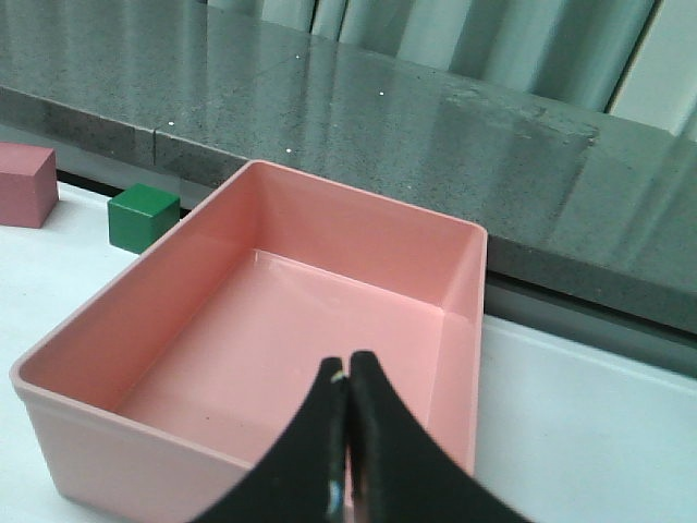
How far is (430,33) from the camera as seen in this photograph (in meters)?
1.060

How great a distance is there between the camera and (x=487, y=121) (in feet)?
2.709

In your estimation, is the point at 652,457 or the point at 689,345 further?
the point at 689,345

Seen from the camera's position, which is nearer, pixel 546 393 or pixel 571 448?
pixel 571 448

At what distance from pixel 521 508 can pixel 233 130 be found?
1.475 feet

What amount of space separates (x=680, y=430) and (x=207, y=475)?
0.428 meters

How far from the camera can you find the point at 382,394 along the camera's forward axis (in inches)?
3.67

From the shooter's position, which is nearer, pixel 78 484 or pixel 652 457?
pixel 78 484

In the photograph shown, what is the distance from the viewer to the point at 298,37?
3.316 feet

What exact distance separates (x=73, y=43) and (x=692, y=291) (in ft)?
2.530

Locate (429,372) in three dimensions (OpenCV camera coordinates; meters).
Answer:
(0.074, 0.108, 0.470)

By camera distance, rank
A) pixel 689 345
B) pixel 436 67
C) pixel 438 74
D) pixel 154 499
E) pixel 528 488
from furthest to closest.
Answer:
1. pixel 436 67
2. pixel 438 74
3. pixel 689 345
4. pixel 528 488
5. pixel 154 499

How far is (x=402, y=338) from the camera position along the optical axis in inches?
19.69

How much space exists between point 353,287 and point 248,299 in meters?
0.111

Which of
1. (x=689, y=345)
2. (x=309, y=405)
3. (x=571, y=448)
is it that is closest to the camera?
(x=309, y=405)

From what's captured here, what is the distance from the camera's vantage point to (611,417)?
477 mm

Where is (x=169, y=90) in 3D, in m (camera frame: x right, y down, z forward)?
(-0.210, -0.188, 0.644)

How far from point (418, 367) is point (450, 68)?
77.1cm

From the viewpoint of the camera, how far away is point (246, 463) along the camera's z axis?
0.256m

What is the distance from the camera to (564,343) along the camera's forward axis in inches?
21.72

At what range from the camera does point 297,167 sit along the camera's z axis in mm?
547

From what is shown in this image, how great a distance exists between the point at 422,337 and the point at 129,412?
10.29 inches

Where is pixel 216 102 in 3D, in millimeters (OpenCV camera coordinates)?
(-154, -174, 644)
